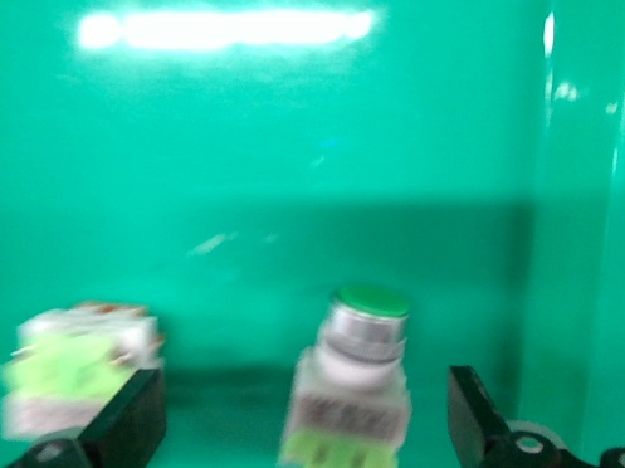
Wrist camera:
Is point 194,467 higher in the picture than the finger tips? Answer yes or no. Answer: No
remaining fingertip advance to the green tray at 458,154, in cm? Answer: About 1.0 centimeters
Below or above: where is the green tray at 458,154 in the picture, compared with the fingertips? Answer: Above
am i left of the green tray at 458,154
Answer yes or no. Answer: Yes
